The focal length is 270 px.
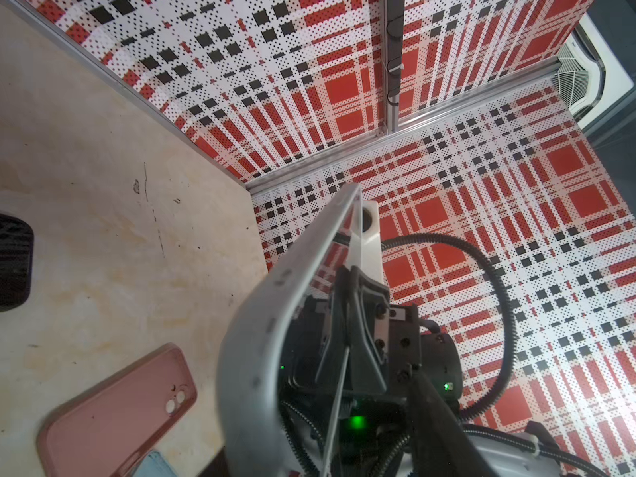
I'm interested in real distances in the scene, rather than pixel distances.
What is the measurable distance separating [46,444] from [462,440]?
0.31 meters

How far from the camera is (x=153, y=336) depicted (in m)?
0.35

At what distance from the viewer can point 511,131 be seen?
2.294ft

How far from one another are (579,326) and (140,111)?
0.99 metres

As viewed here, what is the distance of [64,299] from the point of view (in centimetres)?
28.0

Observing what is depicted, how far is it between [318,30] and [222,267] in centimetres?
44.5

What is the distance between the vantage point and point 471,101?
725 millimetres

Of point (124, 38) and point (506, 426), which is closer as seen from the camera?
point (124, 38)

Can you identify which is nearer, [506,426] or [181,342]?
[181,342]

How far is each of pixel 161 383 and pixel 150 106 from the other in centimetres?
44.4

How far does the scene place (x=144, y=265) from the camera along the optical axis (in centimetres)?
37.6

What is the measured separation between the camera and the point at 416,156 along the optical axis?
75.8 cm

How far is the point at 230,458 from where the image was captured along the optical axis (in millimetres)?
64

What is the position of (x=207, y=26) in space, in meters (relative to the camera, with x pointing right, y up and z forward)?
(-0.174, 0.317, 0.452)

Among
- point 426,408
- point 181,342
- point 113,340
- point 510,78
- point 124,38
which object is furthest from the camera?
point 510,78

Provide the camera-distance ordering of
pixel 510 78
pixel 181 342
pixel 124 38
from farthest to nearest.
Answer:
pixel 510 78, pixel 124 38, pixel 181 342

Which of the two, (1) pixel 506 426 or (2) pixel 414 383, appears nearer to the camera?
(2) pixel 414 383

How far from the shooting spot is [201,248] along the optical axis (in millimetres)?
501

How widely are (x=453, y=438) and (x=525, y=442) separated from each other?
347 millimetres

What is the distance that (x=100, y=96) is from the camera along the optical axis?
40.5 centimetres

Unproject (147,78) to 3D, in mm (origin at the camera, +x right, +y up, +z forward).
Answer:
(-295, 262, 508)

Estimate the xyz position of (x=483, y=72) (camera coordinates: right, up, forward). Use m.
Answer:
(0.438, 0.409, 0.660)

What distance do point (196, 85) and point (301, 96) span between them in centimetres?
20.8
